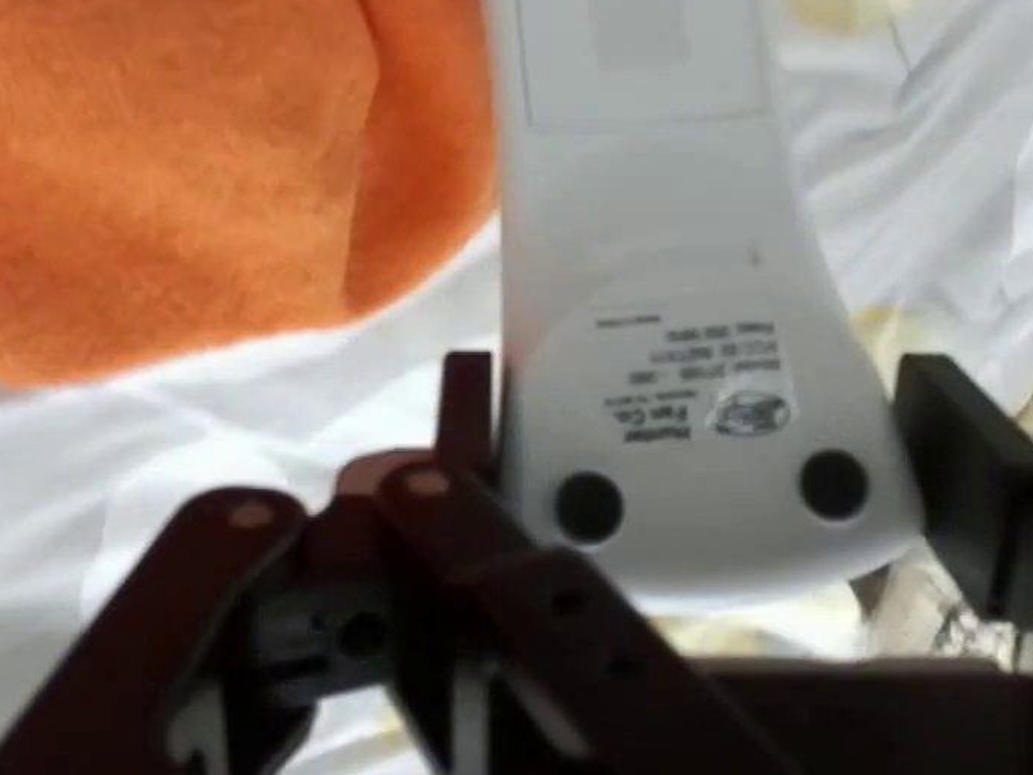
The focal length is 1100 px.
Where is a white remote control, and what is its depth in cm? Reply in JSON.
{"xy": [701, 440], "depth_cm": 14.4}
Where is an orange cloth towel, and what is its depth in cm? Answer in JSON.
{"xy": [0, 45], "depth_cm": 21.5}
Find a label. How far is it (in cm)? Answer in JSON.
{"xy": [695, 369], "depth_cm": 14.7}
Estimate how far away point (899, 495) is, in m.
0.14
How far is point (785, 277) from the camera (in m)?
0.15
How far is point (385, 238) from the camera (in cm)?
29.4
